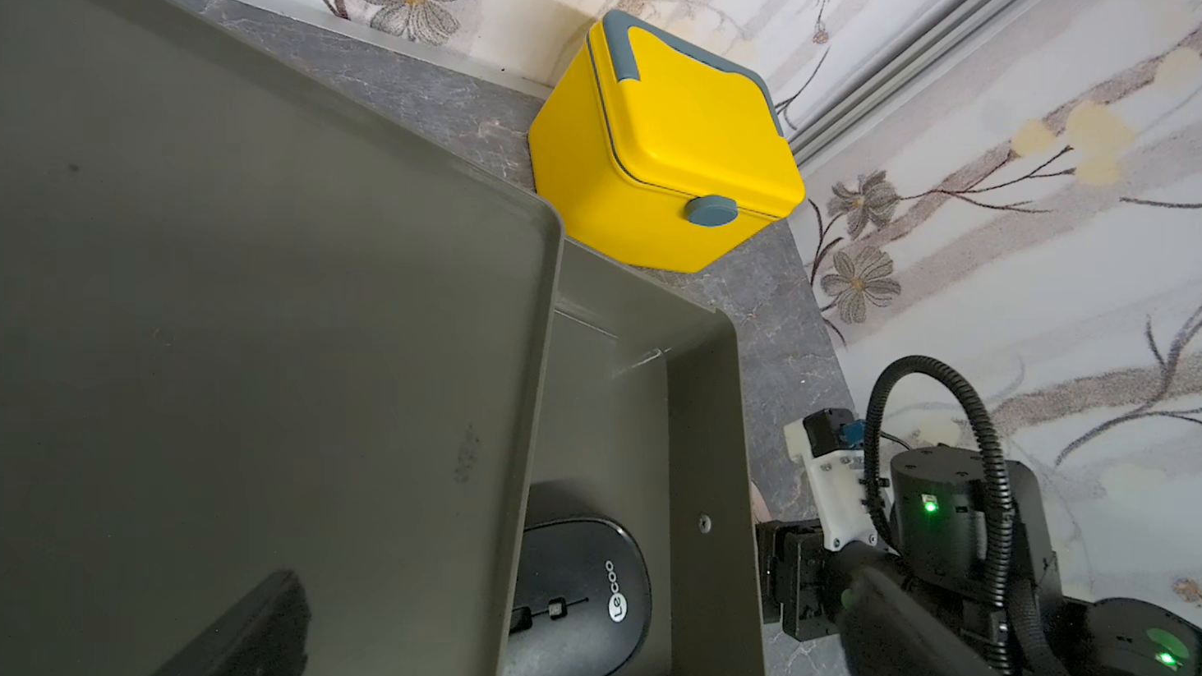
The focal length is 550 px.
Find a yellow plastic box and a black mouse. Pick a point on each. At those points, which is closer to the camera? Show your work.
Yellow plastic box: at (663, 155), depth ≈ 42.4 cm
Black mouse: at (581, 596), depth ≈ 21.3 cm
Comparison: 21.3 < 42.4
Answer: black mouse
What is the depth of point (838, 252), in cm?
83.6
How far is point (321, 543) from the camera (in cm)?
14.8
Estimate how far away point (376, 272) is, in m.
0.189
